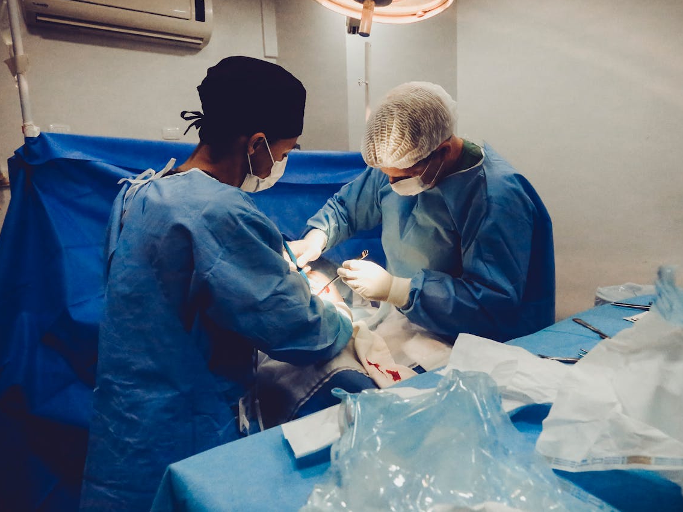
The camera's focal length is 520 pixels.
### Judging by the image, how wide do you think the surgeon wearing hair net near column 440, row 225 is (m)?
0.59

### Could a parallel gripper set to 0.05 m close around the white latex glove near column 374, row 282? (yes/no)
No

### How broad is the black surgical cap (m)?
0.24

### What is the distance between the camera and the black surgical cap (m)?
1.21

